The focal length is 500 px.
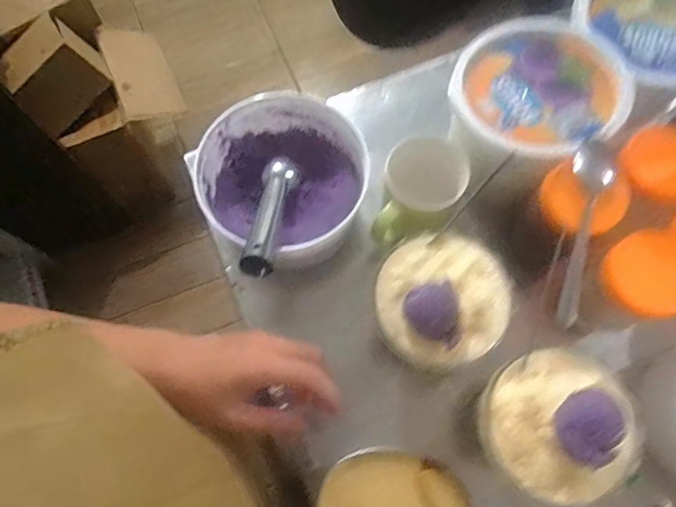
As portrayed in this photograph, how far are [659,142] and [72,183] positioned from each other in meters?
1.26

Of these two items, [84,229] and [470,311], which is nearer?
[470,311]

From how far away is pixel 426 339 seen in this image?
426 millimetres

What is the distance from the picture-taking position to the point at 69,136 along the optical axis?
1154 mm

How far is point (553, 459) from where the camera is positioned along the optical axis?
15.72 inches

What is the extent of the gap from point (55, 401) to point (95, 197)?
4.038 feet

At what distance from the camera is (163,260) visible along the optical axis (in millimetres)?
1464

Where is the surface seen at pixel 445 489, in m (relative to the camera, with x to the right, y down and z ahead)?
(0.100, 0.219, 0.468)

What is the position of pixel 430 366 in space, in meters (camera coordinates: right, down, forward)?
(0.079, 0.096, 0.429)

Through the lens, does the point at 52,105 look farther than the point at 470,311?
Yes

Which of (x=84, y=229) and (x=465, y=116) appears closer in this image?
(x=465, y=116)

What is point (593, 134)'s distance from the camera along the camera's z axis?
480 mm

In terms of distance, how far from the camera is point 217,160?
0.54 m

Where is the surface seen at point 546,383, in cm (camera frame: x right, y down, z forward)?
(17.4, 10.9, 41.9)

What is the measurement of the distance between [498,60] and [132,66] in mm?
973

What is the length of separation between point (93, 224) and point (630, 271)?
133.7 cm

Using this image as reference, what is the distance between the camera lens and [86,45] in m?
1.13

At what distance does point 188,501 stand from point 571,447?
27.9cm

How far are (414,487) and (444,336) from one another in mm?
160

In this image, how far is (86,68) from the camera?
113.7cm

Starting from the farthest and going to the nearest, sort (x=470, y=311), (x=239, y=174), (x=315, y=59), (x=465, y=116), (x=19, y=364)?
(x=315, y=59)
(x=239, y=174)
(x=465, y=116)
(x=470, y=311)
(x=19, y=364)

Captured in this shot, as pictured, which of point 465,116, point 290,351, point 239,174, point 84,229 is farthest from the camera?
point 84,229

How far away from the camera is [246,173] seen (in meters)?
0.58
